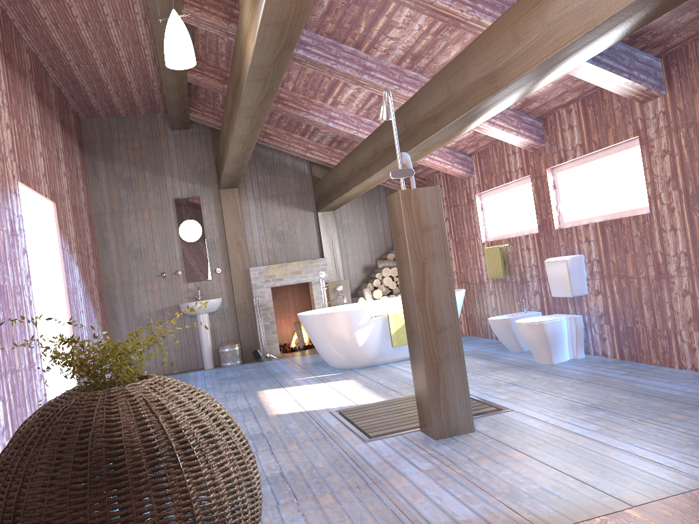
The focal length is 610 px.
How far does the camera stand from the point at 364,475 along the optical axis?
122 inches

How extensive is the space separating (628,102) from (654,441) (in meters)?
2.67

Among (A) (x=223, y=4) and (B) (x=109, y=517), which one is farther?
(A) (x=223, y=4)

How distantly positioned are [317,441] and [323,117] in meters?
4.03

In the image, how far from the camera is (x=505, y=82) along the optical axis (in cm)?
352

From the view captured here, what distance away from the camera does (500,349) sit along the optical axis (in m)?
6.44

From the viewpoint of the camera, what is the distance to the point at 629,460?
2.80 m

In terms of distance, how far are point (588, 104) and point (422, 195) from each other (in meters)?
2.29

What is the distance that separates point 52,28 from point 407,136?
340cm

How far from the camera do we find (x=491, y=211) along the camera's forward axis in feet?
23.8

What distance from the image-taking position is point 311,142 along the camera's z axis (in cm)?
832

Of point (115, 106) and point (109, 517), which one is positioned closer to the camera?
point (109, 517)

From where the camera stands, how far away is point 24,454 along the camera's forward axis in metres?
1.94

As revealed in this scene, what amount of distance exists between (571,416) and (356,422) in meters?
1.40

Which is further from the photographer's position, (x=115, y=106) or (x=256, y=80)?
(x=115, y=106)

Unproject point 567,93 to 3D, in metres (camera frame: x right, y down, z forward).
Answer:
(1.82, -1.41, 5.05)

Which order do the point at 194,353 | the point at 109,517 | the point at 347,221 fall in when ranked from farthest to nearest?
the point at 347,221
the point at 194,353
the point at 109,517

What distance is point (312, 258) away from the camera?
353 inches

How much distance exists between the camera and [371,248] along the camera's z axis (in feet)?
30.2

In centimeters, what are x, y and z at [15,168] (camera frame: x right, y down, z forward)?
(-266, -74, 483)

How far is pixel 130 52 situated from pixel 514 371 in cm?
497

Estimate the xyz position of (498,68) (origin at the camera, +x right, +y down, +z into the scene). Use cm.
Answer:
(88, -114, 357)

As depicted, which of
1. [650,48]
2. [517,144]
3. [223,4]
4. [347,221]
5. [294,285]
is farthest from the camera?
[294,285]
